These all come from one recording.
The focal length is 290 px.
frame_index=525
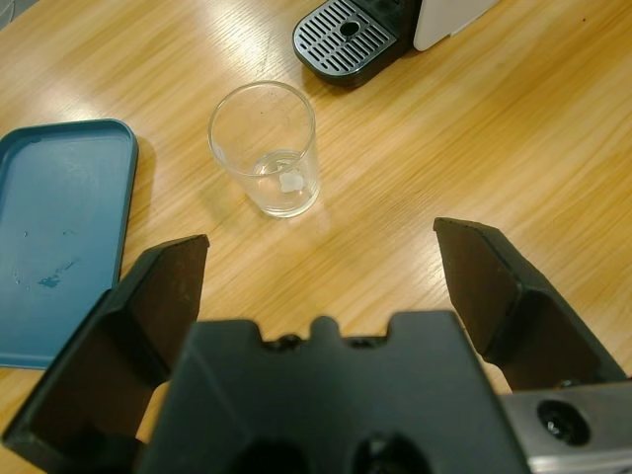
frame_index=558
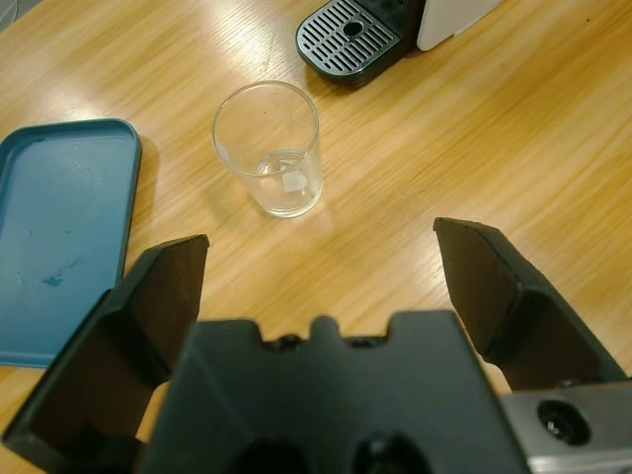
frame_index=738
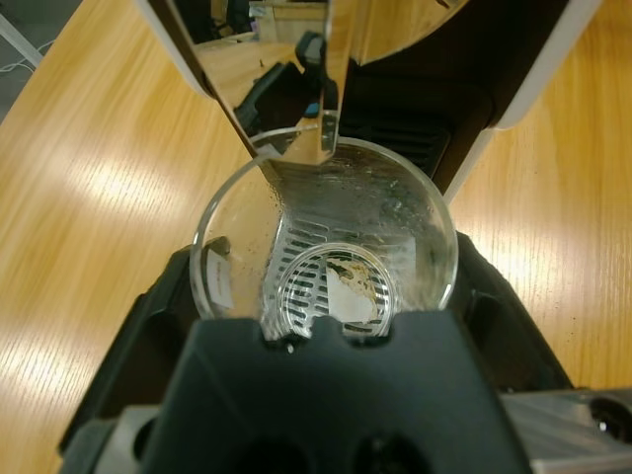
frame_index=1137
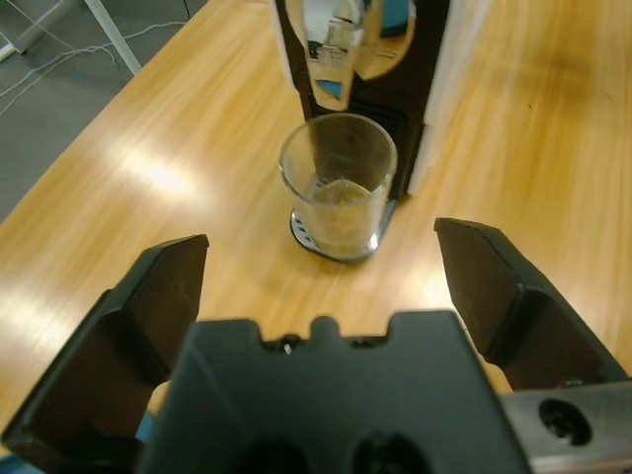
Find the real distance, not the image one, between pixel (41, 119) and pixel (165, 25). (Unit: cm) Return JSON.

{"answer_cm": 91.6}

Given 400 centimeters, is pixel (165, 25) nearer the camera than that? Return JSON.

{"answer": true}

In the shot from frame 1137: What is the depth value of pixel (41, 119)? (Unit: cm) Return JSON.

{"answer_cm": 159.7}

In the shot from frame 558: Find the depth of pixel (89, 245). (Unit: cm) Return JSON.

{"answer_cm": 27.6}

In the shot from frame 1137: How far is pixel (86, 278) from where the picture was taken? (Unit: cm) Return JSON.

{"answer_cm": 29.0}

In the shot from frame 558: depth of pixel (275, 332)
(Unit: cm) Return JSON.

{"answer_cm": 24.7}

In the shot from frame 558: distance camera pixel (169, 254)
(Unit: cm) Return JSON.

{"answer_cm": 9.1}

